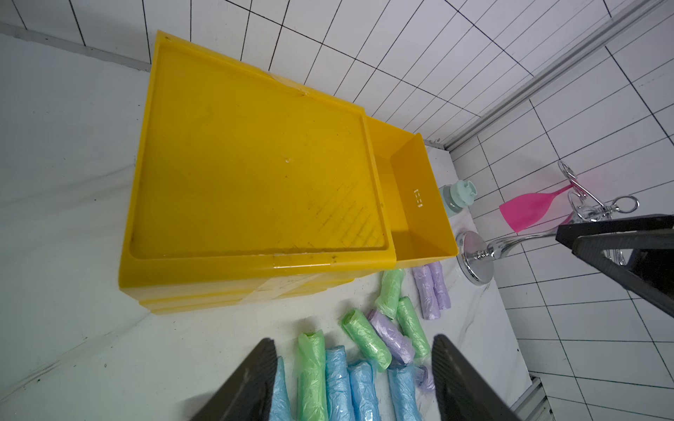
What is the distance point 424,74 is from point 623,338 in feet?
2.374

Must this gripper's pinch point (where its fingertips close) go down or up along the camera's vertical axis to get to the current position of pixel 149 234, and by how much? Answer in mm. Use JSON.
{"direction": "up", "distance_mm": 38}

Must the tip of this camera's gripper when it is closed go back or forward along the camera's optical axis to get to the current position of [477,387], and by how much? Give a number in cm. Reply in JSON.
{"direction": "back", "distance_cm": 2.8}

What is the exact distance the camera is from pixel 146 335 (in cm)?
28.0

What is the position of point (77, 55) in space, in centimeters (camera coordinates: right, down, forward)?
(-39.3, -21.2, 34.5)

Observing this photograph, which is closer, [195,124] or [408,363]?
[195,124]

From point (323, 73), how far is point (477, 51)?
1.191ft

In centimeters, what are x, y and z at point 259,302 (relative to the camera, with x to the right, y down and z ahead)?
(-13.2, 12.9, 35.6)

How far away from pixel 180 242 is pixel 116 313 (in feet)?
0.748

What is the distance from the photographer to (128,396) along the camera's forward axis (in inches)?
10.08

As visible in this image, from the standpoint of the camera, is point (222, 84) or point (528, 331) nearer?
point (222, 84)

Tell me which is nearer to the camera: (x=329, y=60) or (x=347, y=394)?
(x=347, y=394)

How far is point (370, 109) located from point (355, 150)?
1.422 feet

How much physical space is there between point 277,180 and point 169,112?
87 mm

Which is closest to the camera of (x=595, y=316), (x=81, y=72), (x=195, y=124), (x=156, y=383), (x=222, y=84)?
(x=195, y=124)

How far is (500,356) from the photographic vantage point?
613mm

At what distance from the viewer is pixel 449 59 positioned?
0.557 metres

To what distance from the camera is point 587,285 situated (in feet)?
1.905

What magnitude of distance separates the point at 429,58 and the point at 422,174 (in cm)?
33.7

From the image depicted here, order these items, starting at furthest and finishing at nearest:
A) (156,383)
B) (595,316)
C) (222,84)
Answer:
(595,316) → (156,383) → (222,84)

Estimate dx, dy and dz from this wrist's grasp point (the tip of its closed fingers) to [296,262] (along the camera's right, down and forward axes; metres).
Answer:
(-0.039, -0.014, 0.082)

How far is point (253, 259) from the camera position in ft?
0.534

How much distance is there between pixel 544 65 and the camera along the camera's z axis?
63.9 cm

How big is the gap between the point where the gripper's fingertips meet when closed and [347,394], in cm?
32.4

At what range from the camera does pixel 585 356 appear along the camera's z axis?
58.1cm

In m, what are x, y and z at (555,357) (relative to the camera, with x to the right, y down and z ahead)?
(0.551, 0.364, 0.628)

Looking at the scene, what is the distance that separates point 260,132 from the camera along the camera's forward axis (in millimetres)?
208
